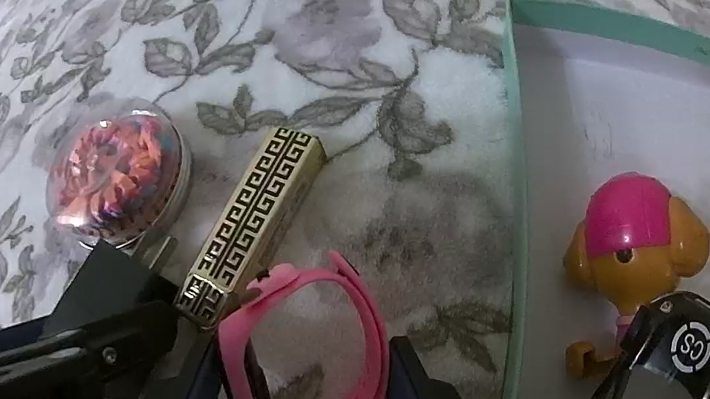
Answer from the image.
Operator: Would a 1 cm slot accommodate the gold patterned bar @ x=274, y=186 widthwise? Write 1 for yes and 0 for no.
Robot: 0
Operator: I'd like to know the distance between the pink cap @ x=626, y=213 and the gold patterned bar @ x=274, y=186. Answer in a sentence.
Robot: It's about 11.4 cm.
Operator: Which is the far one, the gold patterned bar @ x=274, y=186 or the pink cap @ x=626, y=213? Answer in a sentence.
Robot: I think the gold patterned bar.
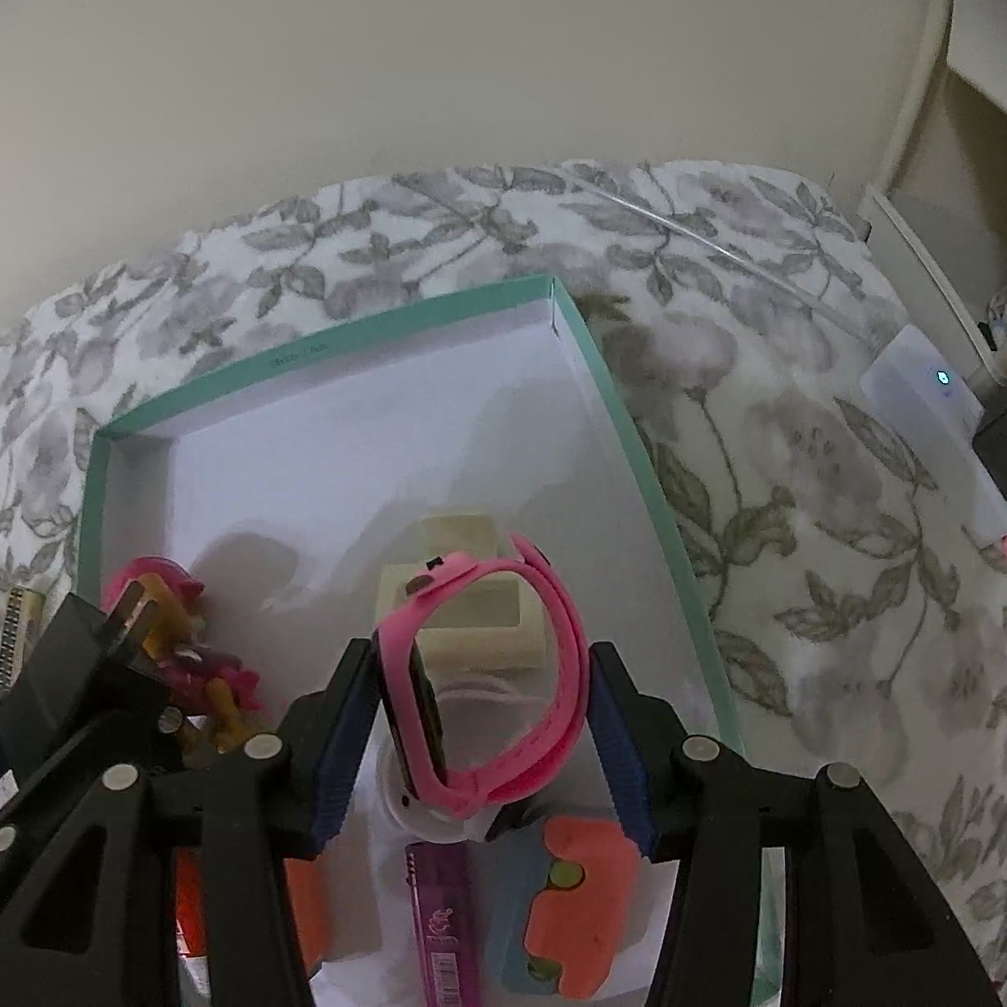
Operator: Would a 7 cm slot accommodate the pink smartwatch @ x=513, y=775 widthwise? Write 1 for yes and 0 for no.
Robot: 1
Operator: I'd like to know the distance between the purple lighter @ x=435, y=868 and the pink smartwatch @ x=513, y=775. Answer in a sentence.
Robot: It's about 6.1 cm.
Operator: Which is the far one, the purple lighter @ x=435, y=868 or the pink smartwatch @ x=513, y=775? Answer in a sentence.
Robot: I think the purple lighter.
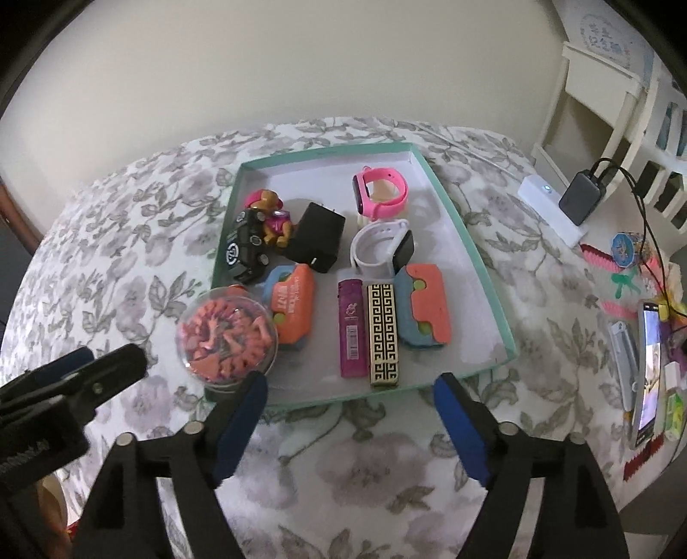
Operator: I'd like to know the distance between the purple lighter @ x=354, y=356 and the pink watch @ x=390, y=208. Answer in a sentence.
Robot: It's about 12.3 cm.
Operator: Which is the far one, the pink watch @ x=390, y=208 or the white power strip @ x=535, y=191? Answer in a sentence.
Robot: I think the white power strip.
